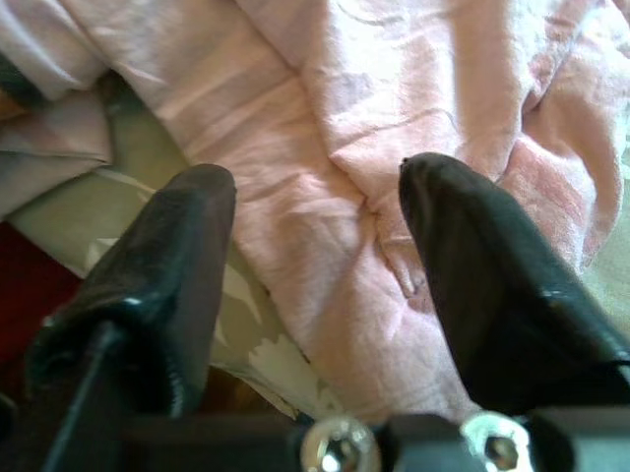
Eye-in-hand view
the surface at 235,373 distance to camera ... 17.8 cm
the surface at 223,158 distance to camera ... 14.9 cm
the surface at 231,206 distance to camera ... 10.5 cm
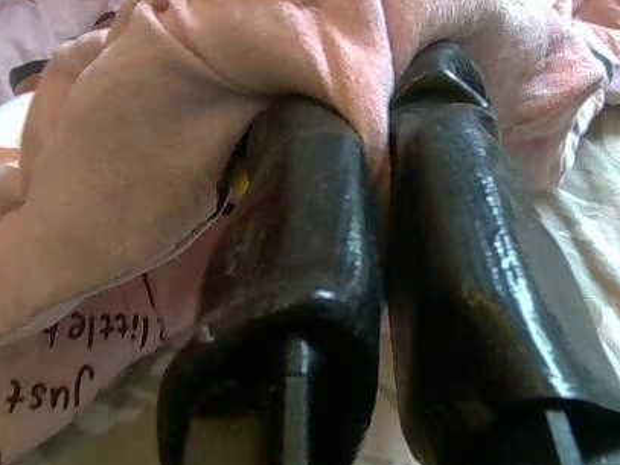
the surface at 317,89 distance to camera ... 7.9 cm
the surface at 597,202 distance to camera ... 42.6 cm
the surface at 154,307 distance to camera ... 34.5 cm
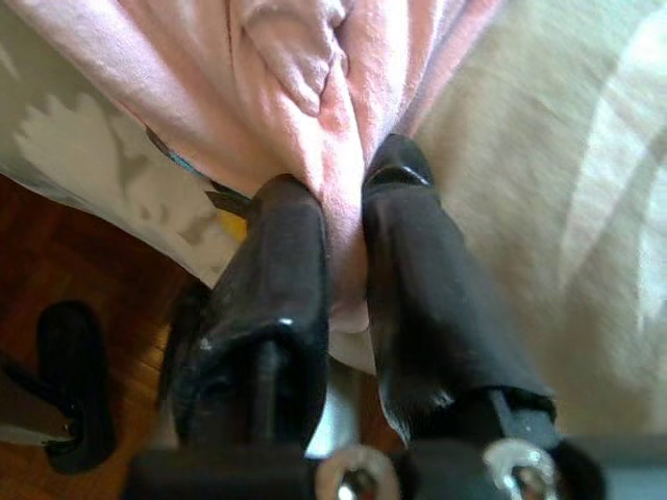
the surface at 320,127 distance to camera ... 8.0 cm
the surface at 368,175 distance to camera ... 8.5 cm
the surface at 153,77 distance to camera ... 8.9 cm
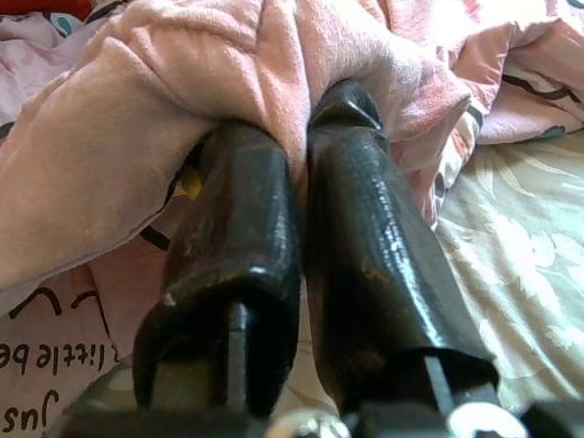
the surface at 540,313 distance to camera ... 37.1 cm
the surface at 258,65 distance to camera ... 7.9 cm
the surface at 130,301 distance to camera ... 30.8 cm
